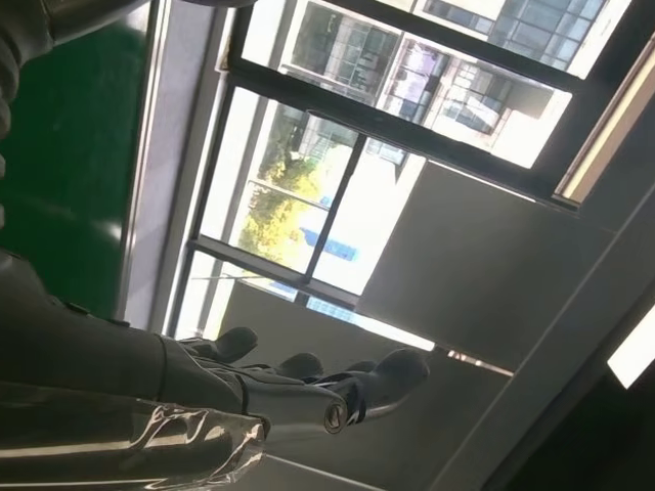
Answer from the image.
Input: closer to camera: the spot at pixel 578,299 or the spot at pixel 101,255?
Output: The spot at pixel 101,255
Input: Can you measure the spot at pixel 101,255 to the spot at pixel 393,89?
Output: 2.19 metres
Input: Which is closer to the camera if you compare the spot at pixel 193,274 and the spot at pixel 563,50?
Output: The spot at pixel 563,50
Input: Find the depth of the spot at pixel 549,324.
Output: 2.74 metres
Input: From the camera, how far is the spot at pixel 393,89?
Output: 2.64 metres
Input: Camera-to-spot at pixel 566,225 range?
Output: 2.55 metres
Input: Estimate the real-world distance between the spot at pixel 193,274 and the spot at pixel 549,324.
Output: 2.43 metres
